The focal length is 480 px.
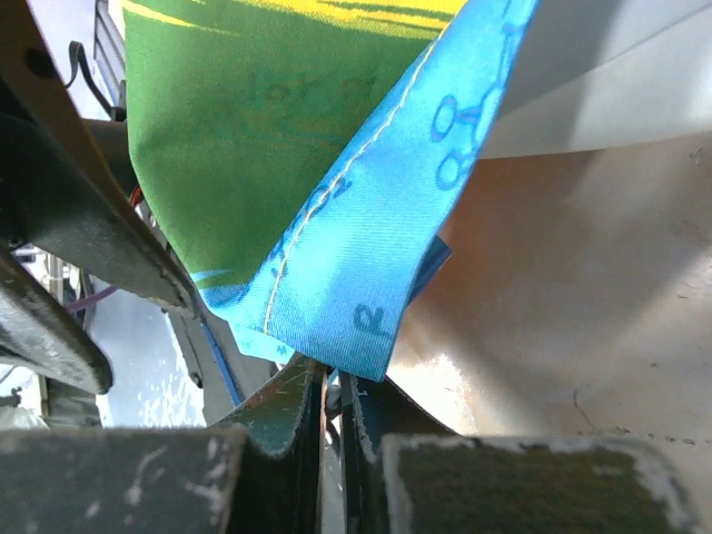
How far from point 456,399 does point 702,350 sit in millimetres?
65

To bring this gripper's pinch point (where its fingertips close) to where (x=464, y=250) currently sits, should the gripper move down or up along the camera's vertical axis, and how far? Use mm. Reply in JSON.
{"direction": "up", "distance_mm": 26}

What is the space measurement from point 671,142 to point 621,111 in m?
0.012

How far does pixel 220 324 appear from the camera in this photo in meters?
0.281

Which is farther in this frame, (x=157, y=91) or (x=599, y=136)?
(x=157, y=91)

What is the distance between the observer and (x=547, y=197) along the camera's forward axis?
11.1 centimetres

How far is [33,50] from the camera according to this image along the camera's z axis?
0.128 metres

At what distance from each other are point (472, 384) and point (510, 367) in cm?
1.5

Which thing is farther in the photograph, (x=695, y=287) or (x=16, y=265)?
(x=16, y=265)

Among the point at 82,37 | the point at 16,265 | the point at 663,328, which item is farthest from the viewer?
the point at 82,37

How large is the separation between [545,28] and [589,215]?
0.043 metres

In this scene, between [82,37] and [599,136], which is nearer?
[599,136]

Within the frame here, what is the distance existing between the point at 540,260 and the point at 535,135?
0.029m

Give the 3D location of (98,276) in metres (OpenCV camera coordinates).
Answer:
(-0.078, 0.003, 0.143)

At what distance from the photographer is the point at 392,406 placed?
8.6cm

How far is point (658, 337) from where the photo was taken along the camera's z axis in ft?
0.306

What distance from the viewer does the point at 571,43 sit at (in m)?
0.103

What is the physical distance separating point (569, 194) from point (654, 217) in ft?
0.061

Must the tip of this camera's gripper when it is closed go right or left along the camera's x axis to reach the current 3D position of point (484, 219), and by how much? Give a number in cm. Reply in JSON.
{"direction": "right", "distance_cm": 4.0}

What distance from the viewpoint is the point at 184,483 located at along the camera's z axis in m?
0.030

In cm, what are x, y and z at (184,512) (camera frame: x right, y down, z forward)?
(-1.1, 1.5, 2.9)

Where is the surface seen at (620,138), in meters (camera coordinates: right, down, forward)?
(0.053, -0.026, 0.097)

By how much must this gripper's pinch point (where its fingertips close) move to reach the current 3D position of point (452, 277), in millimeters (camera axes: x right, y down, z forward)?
(33, -18, -12)

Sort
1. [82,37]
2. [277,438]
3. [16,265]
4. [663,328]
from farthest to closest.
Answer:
[82,37], [16,265], [663,328], [277,438]

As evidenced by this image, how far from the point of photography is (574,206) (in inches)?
4.15

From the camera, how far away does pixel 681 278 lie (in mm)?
89

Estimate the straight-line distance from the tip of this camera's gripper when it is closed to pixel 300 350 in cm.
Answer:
4.3
